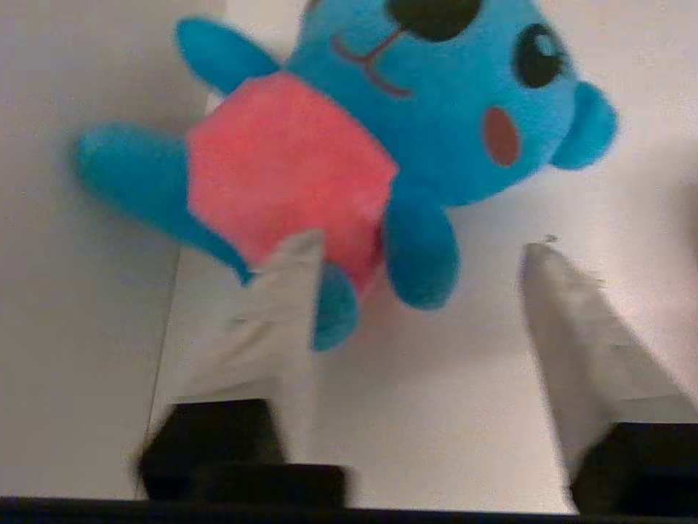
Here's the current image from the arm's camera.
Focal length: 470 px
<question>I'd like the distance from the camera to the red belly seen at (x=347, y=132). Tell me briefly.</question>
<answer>16.5 cm from the camera.</answer>
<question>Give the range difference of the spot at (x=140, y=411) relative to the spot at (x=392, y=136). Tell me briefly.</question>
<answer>Approximately 3.8 cm.</answer>
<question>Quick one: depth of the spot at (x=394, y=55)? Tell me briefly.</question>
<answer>Close to 17.0 cm.</answer>
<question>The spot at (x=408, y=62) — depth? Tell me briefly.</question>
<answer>Estimated at 16.9 cm.</answer>
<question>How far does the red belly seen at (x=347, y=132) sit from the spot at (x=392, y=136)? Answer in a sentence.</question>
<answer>They're about 1.9 cm apart.</answer>
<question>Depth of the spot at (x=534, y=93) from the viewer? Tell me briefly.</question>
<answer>Approximately 17.3 cm.</answer>
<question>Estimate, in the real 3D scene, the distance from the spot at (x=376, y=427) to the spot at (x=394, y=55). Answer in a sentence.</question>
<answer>I'd say 14.3 cm.</answer>
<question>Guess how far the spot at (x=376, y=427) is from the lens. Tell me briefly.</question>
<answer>Approximately 19.1 cm.</answer>
